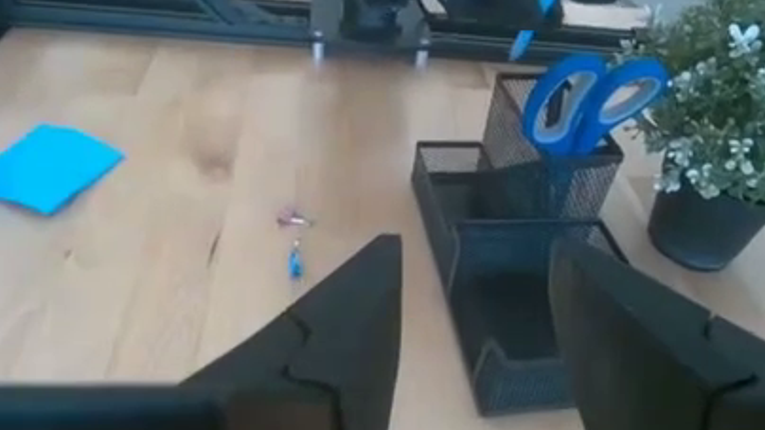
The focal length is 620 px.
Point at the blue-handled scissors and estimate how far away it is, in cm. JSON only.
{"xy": [591, 116], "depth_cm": 34.4}
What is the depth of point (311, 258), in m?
0.421
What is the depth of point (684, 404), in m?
0.063
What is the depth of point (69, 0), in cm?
62.1
